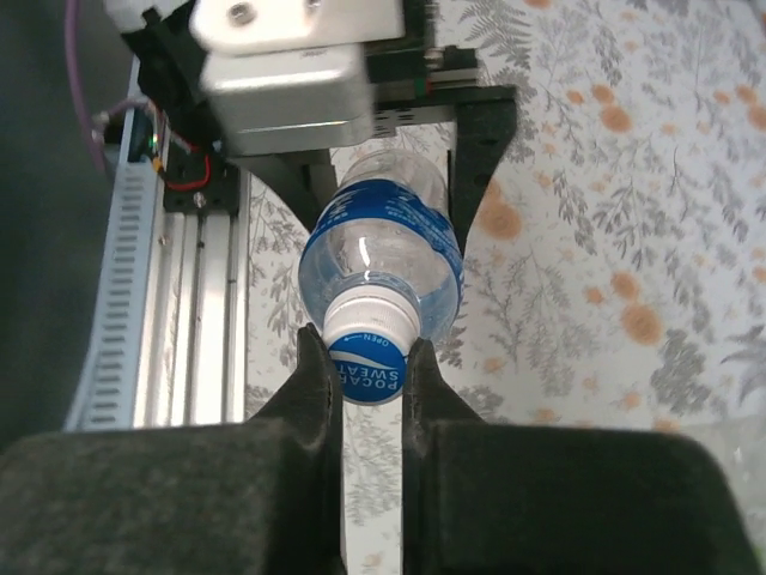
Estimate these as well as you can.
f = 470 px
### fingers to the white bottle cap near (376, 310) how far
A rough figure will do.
2 cm

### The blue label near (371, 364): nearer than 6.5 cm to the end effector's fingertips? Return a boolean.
true

